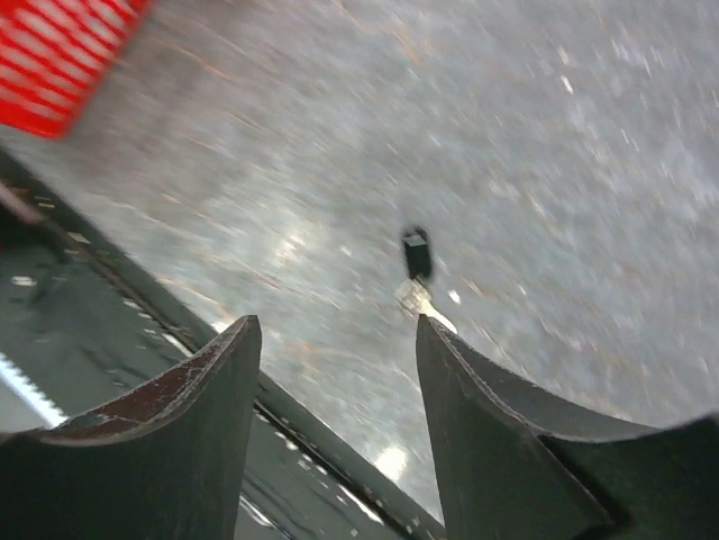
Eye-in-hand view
I want to know how far pixel [607, 375] is from the camera. In millimeters, please.
Answer:
388 mm
I want to know how far pixel [360, 333] is from the camera. In millimeters, please.
Answer:
406 mm
I want to know how far pixel [136, 127] is from the camera. In millimeters, please.
Answer:
442 mm
